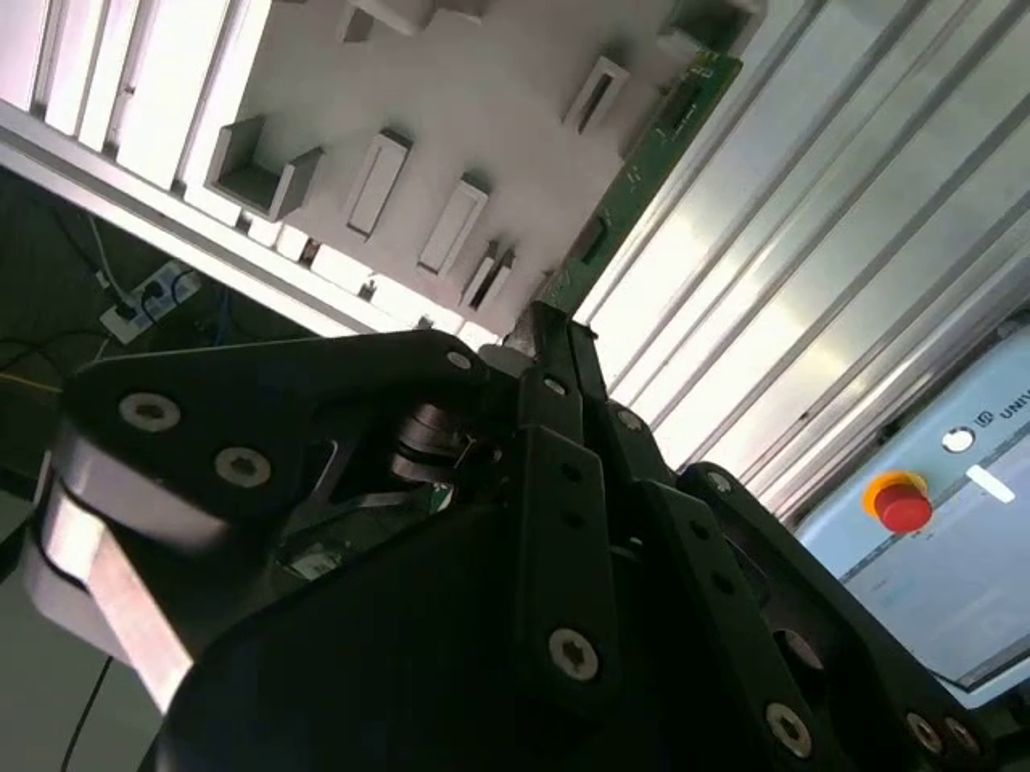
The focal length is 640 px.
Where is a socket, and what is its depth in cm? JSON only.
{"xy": [126, 330], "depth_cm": 131.8}
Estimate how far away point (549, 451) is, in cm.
9.8
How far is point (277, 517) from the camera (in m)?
0.07
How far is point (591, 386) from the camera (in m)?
0.14
